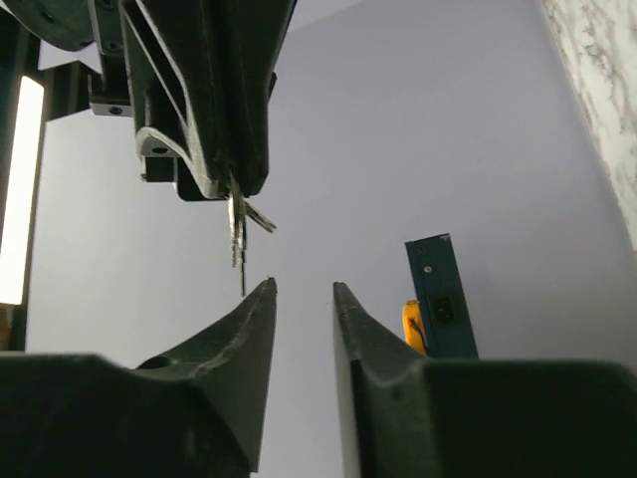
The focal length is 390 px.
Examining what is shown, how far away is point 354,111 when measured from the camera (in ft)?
2.57

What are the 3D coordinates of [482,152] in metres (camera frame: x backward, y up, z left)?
(-0.695, 0.163, -0.288)

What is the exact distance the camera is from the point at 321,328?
0.71m

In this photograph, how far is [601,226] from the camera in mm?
615

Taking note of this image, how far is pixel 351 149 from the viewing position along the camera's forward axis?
0.77 m

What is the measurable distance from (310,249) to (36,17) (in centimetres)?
57.5

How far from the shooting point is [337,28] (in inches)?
33.16

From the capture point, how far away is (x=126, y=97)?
178 mm

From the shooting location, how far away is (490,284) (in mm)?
643

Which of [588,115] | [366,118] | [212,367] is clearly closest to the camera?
[212,367]

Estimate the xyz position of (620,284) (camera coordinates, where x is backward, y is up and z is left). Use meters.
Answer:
(-0.590, -0.062, -0.458)

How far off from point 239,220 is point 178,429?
5.8cm

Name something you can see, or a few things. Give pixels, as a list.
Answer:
- key (237, 239)

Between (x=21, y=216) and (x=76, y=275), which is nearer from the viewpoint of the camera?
(x=76, y=275)

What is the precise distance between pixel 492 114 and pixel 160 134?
697 mm

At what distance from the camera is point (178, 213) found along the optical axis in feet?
2.79

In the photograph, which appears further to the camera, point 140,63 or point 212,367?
point 140,63

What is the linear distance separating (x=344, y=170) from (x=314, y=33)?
1.124ft
